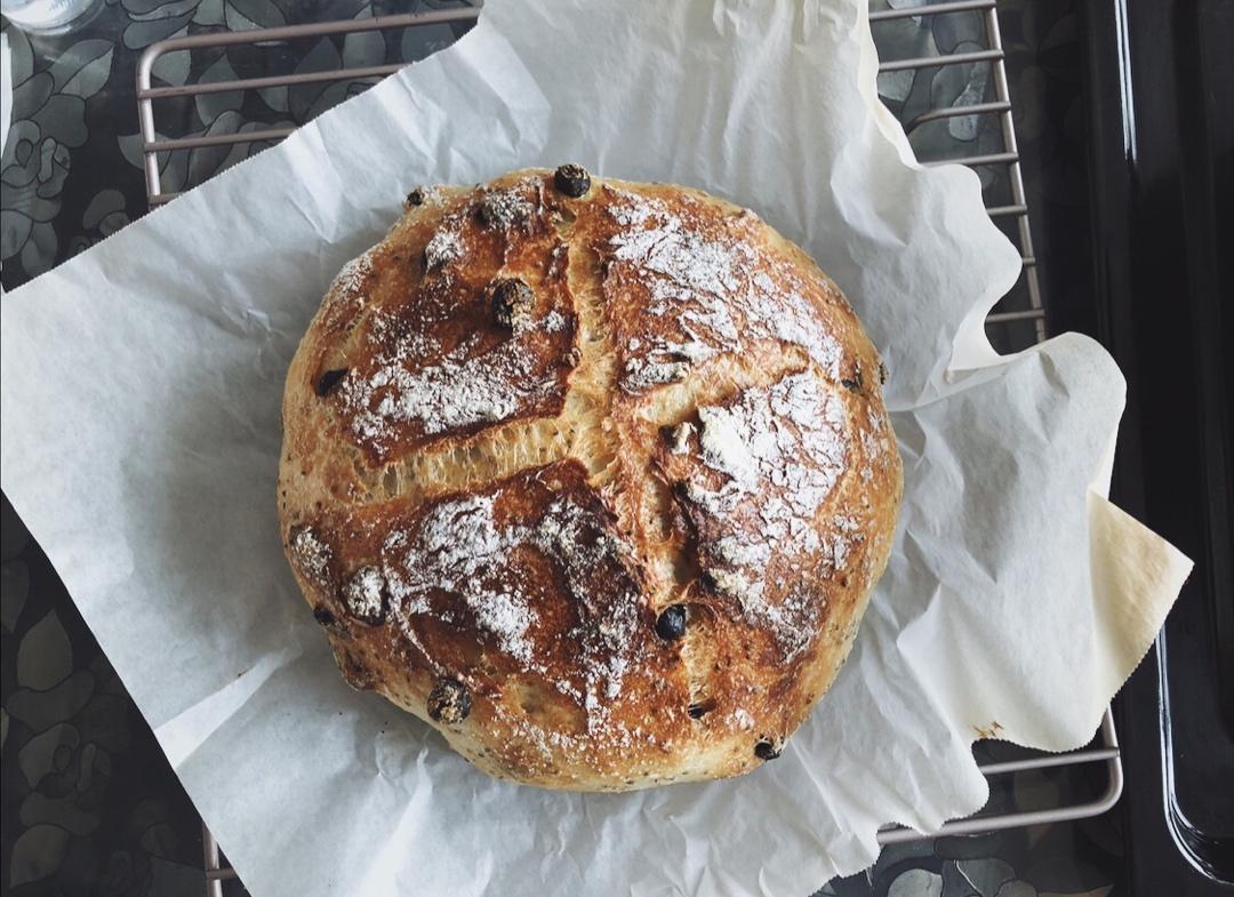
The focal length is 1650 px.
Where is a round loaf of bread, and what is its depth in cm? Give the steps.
Location: (590, 477)
Endpoints: (383, 245), (802, 718)
Size in the image = sqrt((802 - 383)^2 + (718 - 245)^2) = 632 px
Actual size: about 21.5 cm
Depth = focal length * actual size / size in the image = 1650 * 21.5 / 632 = 56.1 cm
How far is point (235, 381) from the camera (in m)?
0.62
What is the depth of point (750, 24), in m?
0.61
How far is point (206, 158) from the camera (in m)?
0.67
